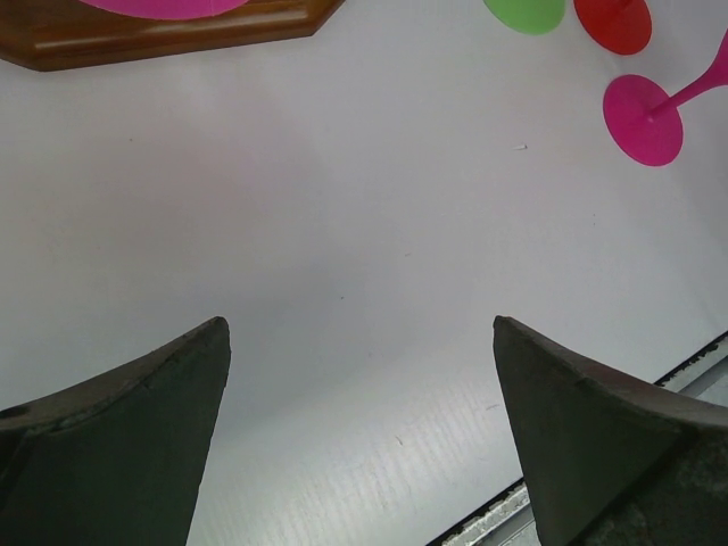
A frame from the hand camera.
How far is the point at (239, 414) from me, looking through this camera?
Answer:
21.3 centimeters
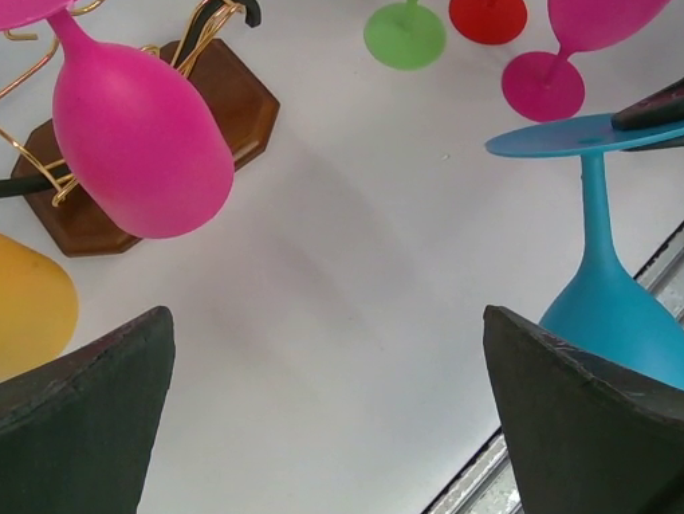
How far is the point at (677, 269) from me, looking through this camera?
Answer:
42.4 centimeters
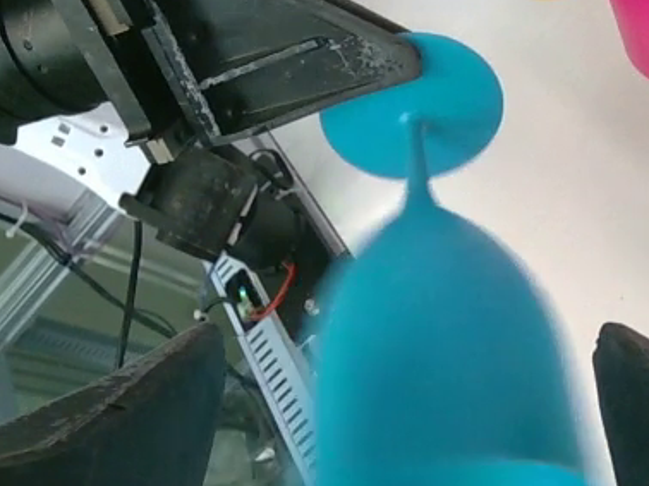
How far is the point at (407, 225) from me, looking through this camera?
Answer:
19.2 centimeters
